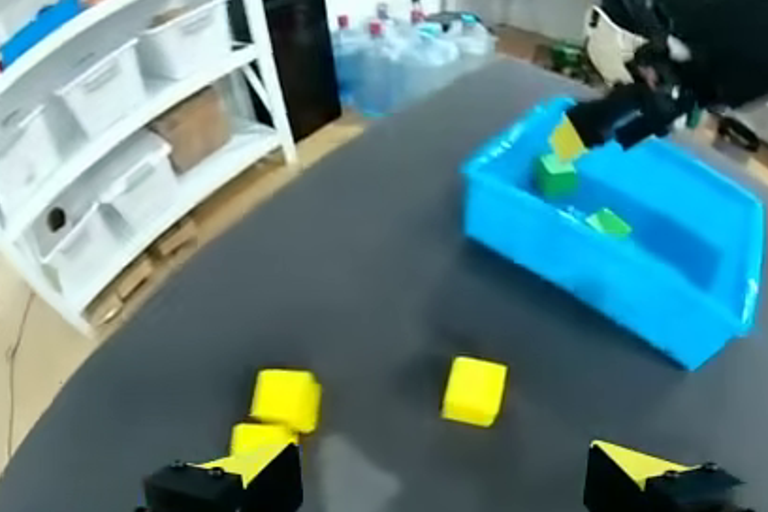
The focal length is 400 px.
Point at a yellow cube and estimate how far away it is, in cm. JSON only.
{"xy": [475, 379], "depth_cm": 22.7}
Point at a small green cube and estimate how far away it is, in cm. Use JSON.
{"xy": [556, 176], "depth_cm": 33.3}
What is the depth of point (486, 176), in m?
0.265
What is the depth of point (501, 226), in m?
0.289
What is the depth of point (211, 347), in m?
0.267
